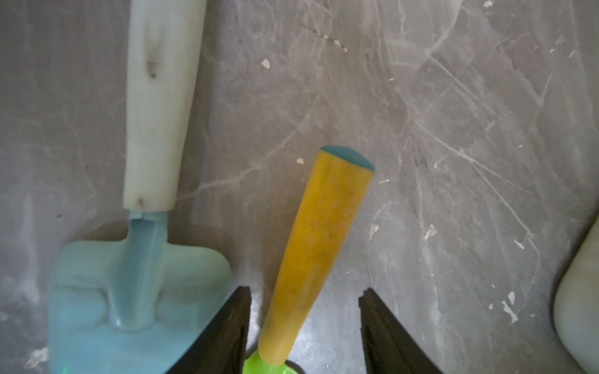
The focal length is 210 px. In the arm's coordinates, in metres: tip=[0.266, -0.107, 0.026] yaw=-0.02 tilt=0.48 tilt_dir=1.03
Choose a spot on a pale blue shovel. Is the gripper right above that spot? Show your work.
Pale blue shovel: at (139, 275)
Where the gripper would land: (300, 299)
Error right in the picture ≈ -0.066 m
Error up in the picture ≈ 0.015 m
Picture right, in the arm's axes = (cos(yaw), sin(yaw)) = (cos(-0.02), sin(-0.02)) = (1.000, -0.020)
Picture up, in the arm's axes = (-sin(yaw), cos(yaw)) = (0.020, 1.000)
Move = error right · picture right + error up · picture up = -0.066 · (1.000, -0.020) + 0.015 · (0.020, 1.000) = (-0.066, 0.016) m
Target = tip + move = (0.266, -0.107) + (-0.066, 0.016) = (0.200, -0.091) m
Distance to move = √((-0.066)² + 0.016²) = 0.068 m
Lined up (within 0.02 m)? 0.068 ≥ 0.02, so no
